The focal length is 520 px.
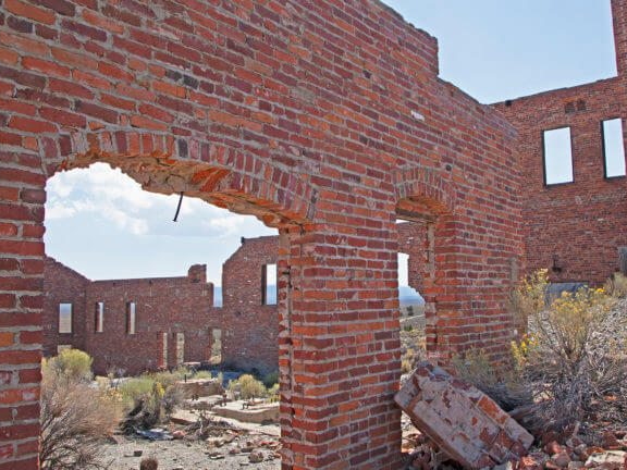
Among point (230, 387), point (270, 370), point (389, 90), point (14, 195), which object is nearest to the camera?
point (14, 195)

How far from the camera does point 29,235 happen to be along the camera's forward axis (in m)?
2.70

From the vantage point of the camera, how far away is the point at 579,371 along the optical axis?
507 cm

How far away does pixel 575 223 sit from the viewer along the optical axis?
16.2 metres

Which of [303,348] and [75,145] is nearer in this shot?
[75,145]

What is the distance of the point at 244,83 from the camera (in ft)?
12.5

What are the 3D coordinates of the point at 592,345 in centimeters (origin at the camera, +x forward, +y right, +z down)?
(563, 300, 119)

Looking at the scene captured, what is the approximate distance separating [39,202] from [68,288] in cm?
2506

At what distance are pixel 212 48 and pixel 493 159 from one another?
4.53 m

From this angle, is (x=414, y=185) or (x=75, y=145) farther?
(x=414, y=185)

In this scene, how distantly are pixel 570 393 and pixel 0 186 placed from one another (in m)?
4.85

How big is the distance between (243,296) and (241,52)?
17713 millimetres

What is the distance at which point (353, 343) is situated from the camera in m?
4.40

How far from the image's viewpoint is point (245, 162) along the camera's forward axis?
3711 mm

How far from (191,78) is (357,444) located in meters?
3.11

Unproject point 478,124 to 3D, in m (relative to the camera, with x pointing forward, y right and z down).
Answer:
(6.68, 2.11, -1.41)

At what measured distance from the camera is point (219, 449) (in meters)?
8.41

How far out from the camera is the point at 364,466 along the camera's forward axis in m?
4.34

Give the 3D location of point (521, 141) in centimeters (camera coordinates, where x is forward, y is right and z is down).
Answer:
(1763, 702, -313)

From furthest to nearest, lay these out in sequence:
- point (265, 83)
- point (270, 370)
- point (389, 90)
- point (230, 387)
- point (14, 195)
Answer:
1. point (270, 370)
2. point (230, 387)
3. point (389, 90)
4. point (265, 83)
5. point (14, 195)

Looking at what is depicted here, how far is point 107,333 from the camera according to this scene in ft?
81.3

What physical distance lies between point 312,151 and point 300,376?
1.80 metres

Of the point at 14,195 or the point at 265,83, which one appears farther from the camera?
the point at 265,83
